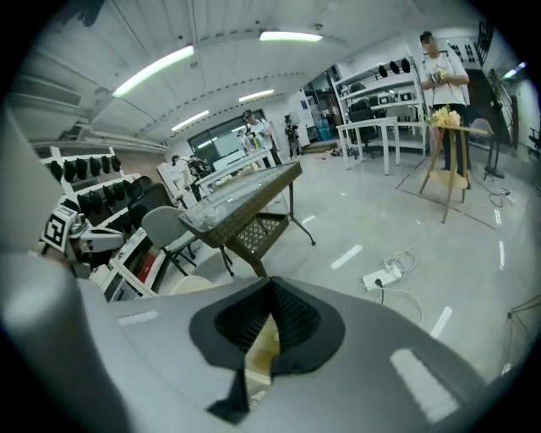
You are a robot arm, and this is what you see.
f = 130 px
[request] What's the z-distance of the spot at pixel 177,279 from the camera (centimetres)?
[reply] It's roughly 121 cm from the lens.
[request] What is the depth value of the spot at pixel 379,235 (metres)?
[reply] The spot at pixel 379,235 sits about 0.81 m away.
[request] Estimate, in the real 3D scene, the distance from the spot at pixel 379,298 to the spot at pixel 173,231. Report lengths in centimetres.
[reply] That's roughly 134 cm.
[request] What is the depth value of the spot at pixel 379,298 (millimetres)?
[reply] That's 490 mm.
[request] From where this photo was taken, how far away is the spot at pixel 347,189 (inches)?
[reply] Maybe 59 in.
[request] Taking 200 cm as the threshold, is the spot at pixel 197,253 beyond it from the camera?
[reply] no
